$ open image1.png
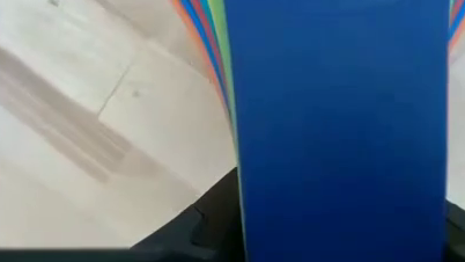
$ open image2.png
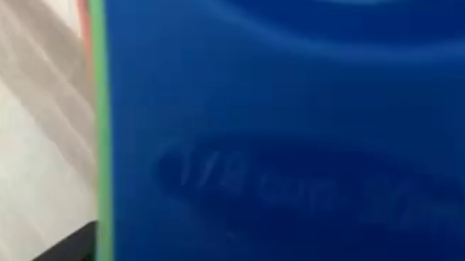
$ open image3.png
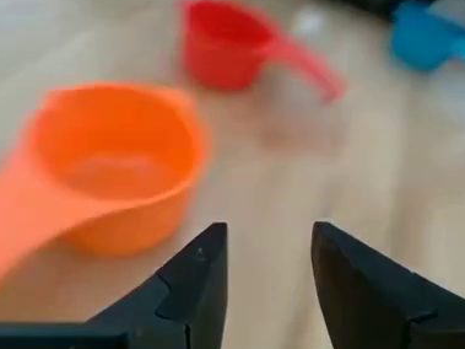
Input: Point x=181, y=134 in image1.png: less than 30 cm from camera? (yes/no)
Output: Yes
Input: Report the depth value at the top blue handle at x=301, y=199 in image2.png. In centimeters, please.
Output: 5
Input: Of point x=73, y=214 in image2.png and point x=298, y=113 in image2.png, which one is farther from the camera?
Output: point x=73, y=214 in image2.png
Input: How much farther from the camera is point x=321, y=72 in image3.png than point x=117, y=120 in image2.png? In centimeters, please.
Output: 26
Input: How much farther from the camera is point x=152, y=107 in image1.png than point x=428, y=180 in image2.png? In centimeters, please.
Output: 13
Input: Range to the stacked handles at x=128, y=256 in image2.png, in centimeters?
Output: 5
